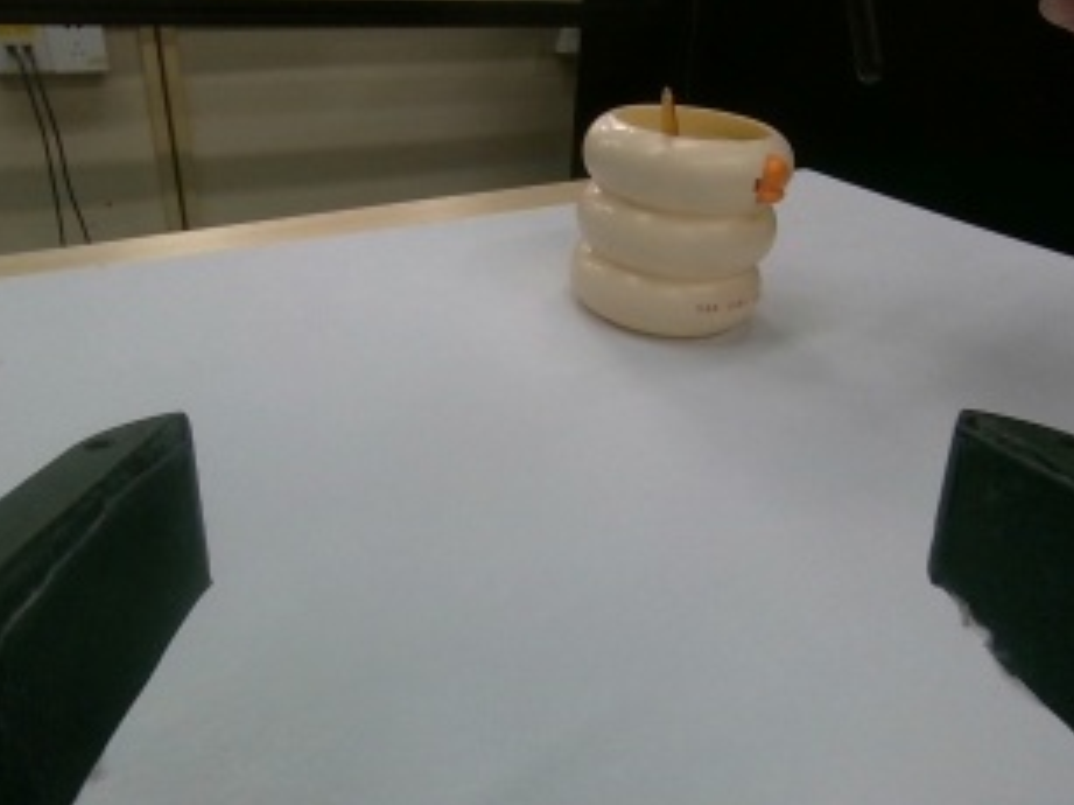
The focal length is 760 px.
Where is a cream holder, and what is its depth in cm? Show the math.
Location: (676, 222)
Opposite edges: (578, 211), (776, 232)
Size in pixels = sqrt((776 - 578)**2 + (232 - 211)**2) = 199 px
Physical size ~ 9.7 cm
Depth = focal length * physical size / size in pixels = 760 * 9.7 / 199 = 37.0 cm
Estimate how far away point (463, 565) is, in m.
0.244
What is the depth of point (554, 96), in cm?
193.5
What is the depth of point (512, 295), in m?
0.422
